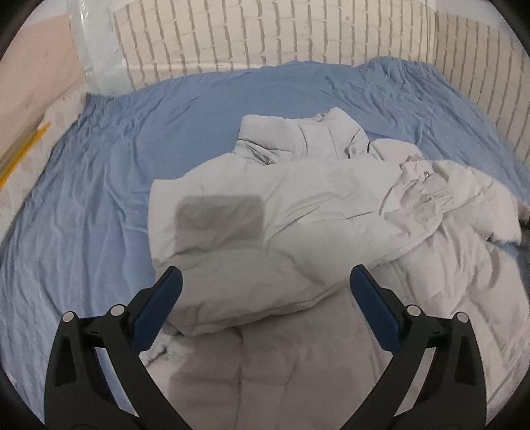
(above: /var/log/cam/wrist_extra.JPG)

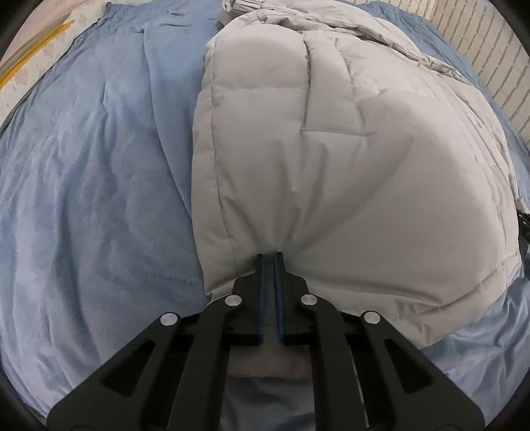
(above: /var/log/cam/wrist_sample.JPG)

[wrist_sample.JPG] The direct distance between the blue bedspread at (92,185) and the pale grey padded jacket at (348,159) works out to 0.189m.
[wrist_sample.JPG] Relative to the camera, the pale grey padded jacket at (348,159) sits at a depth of 0.108m.
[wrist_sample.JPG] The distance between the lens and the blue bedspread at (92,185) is 0.124m.
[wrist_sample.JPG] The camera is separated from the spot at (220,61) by 0.108m.
